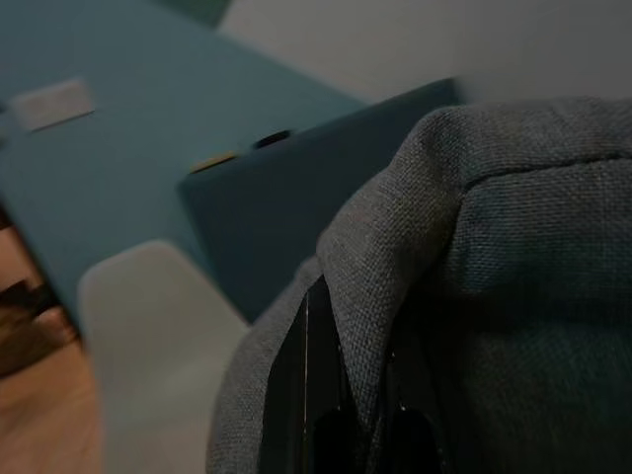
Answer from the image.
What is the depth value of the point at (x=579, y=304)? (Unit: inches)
3.2 in
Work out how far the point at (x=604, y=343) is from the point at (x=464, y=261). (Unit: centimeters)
3.3 cm
